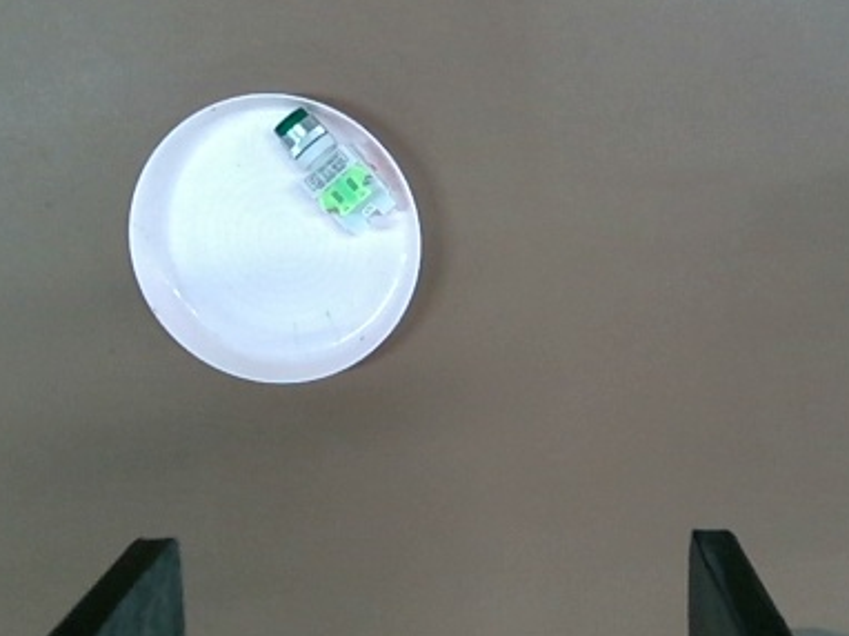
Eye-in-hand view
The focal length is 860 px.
The real-world width of the plate at 254,279 is close to 18.4cm.
